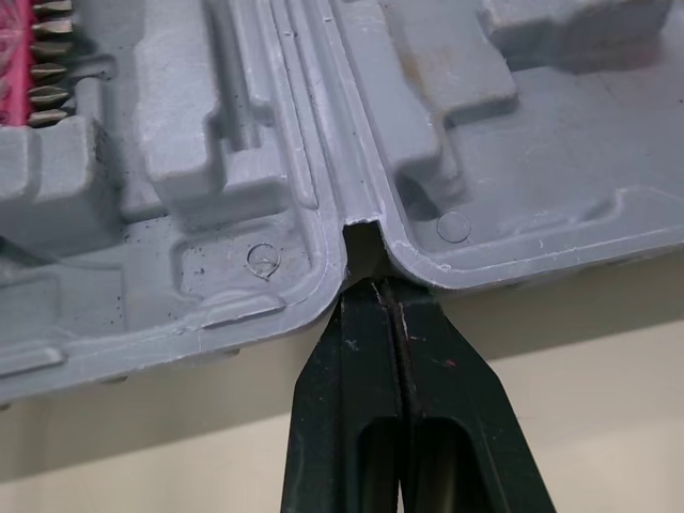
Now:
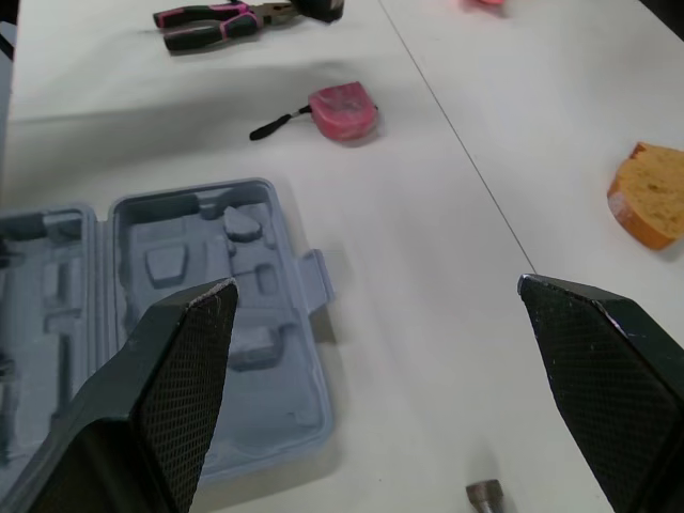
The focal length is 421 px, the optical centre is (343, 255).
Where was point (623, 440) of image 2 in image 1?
on the gripper
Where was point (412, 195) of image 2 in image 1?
out of view
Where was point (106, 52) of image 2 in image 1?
out of view
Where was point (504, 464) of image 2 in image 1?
out of view
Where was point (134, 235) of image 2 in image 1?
out of view
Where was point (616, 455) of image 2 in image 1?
on the gripper
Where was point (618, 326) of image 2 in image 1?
on the gripper
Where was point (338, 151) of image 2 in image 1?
out of view
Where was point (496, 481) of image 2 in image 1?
out of view
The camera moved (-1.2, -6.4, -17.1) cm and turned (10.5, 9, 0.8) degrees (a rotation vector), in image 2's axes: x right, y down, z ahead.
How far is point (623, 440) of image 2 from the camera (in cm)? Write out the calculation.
In image 1: it moves with the camera, so can't triangulate
Estimated depth: about 6.7 cm
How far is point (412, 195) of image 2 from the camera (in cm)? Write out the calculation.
In image 1: out of view, so can't triangulate
Estimated depth: about 36.8 cm
